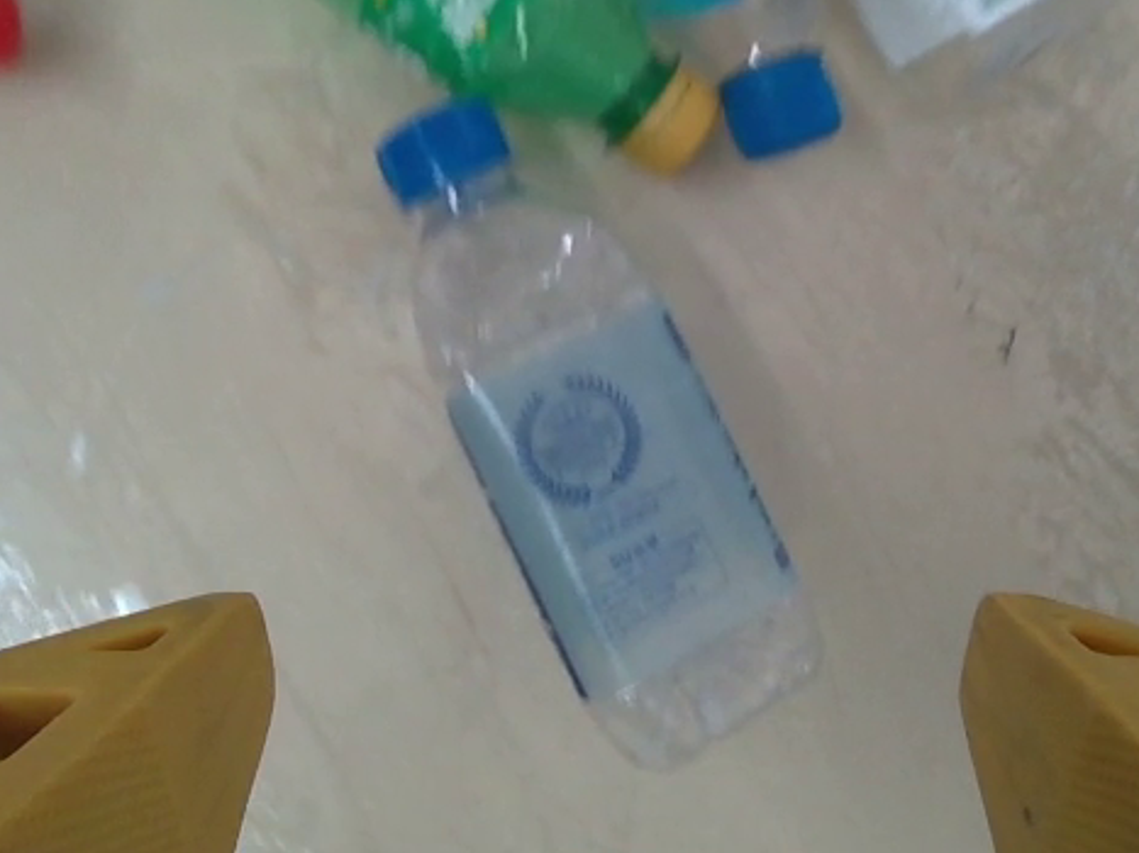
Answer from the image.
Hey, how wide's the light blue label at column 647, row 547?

About 6 cm.

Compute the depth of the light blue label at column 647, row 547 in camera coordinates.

About 21 cm.

